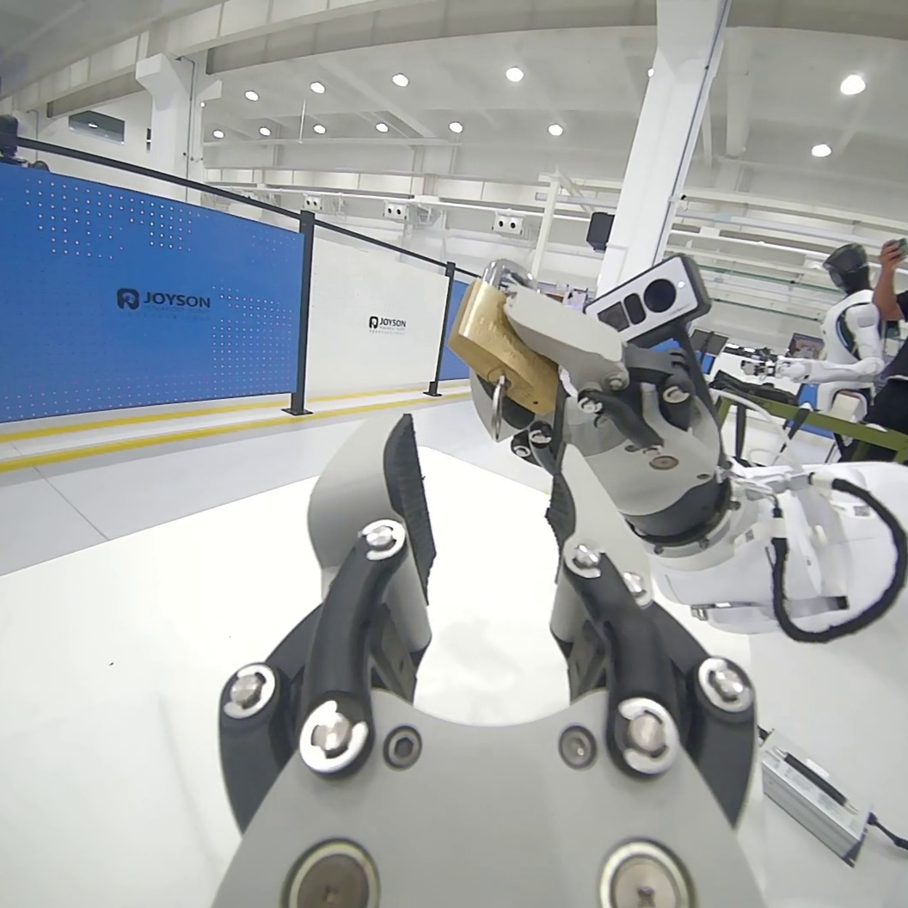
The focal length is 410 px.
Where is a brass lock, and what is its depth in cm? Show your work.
Location: (486, 341)
Edge pixels: (461, 304), (555, 397)
Size in the image = sqrt((555 - 461)**2 + (397 - 304)**2) = 132 px
True size ~ 4.7 cm
Depth = focal length * true size / size in the image = 410 * 4.7 / 132 = 14.6 cm
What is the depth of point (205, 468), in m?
1.70
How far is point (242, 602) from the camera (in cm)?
35.4
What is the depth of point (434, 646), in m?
0.36
